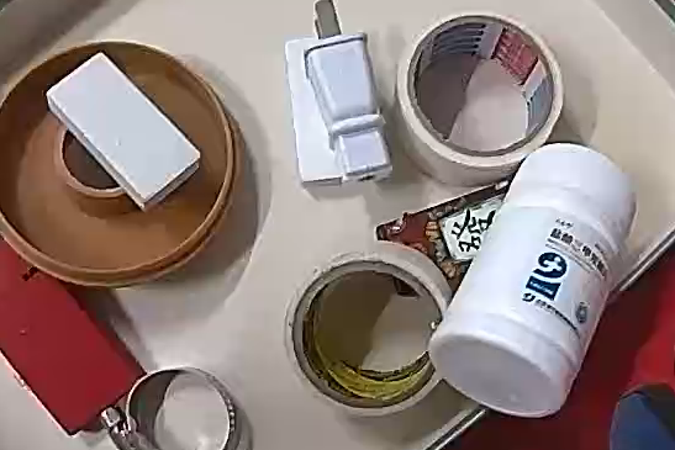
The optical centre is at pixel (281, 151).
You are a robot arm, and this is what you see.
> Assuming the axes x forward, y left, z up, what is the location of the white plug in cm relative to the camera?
(22.2, -1.6, 1.9)
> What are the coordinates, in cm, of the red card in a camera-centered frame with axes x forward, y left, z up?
(23.2, 7.7, -5.4)
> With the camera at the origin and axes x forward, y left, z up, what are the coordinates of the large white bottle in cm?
(17.3, -6.0, -3.2)
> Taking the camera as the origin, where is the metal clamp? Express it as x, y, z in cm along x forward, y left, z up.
(23.7, 3.4, -8.3)
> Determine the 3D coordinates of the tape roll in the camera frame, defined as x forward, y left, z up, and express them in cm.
(23.7, -2.3, -5.2)
